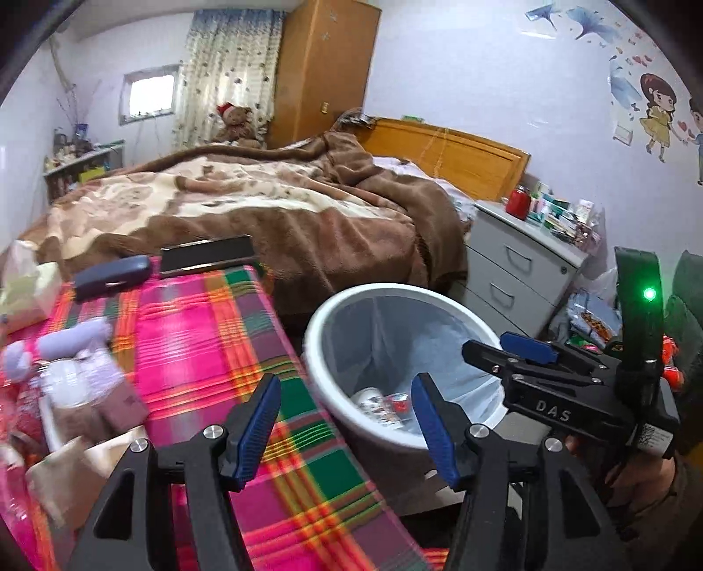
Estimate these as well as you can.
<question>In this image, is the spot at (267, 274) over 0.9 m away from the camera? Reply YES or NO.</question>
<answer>NO.</answer>
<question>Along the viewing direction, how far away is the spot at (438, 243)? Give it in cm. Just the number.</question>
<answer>76.2</answer>
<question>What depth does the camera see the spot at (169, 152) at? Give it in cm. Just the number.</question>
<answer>173.7</answer>
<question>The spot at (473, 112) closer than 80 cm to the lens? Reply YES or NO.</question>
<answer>NO.</answer>
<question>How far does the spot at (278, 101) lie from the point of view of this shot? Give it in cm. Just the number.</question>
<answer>177.5</answer>
